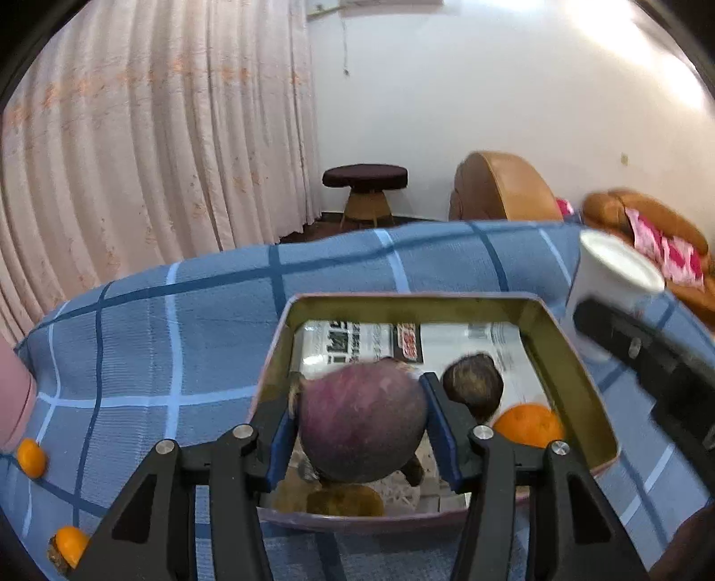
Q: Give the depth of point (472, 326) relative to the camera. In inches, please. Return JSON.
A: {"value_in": 8.7}
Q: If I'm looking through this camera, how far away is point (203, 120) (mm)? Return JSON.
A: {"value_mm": 925}
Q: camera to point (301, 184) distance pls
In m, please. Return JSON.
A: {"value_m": 2.014}
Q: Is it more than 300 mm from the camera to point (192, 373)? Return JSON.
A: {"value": false}
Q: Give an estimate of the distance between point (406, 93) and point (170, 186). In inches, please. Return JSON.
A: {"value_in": 74.4}
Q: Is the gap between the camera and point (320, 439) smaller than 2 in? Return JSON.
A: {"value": false}
